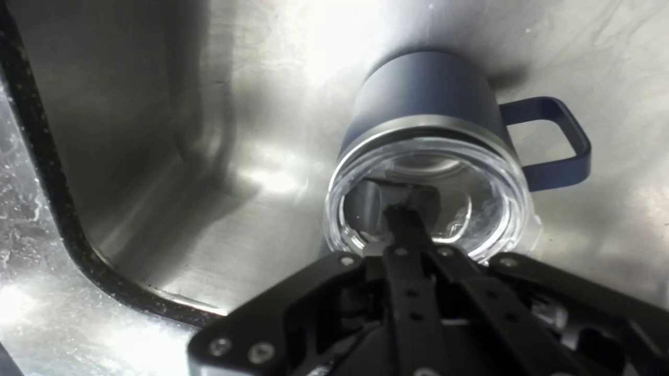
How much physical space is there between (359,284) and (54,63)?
0.446 ft

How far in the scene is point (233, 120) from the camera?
10.65 inches

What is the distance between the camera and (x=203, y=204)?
262 millimetres

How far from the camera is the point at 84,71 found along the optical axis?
0.159 metres

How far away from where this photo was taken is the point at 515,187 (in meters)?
0.156

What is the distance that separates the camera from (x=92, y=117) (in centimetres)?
17.2

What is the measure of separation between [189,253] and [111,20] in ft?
0.433

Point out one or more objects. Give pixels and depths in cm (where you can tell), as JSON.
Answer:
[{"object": "clear drinking lid", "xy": [454, 179]}, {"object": "navy travel mug", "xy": [426, 86], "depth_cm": 18.5}, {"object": "stainless-steel sink", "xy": [272, 245], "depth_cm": 26.4}]

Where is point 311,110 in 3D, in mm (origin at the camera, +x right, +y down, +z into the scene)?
(-16, -55, 266)

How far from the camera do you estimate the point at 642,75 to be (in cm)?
21.6

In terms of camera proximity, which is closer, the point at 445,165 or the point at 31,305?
the point at 445,165

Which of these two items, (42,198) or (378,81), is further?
(378,81)

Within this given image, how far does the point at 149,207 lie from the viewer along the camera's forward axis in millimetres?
227

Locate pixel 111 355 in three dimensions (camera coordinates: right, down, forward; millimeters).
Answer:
(-143, 107, 246)

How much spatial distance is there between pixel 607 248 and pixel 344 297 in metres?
0.271

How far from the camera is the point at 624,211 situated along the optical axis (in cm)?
27.2

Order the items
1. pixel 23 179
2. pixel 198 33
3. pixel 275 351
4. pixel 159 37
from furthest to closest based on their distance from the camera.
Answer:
pixel 198 33 > pixel 159 37 > pixel 23 179 > pixel 275 351

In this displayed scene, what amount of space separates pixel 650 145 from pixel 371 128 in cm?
19.3
